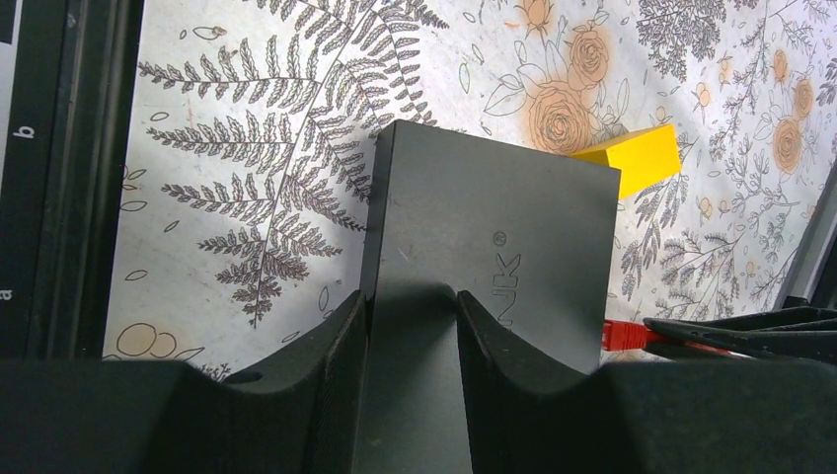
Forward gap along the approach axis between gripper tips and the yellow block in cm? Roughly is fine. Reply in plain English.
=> Still 8 centimeters.
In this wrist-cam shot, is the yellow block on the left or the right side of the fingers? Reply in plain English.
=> Confirmed: right.
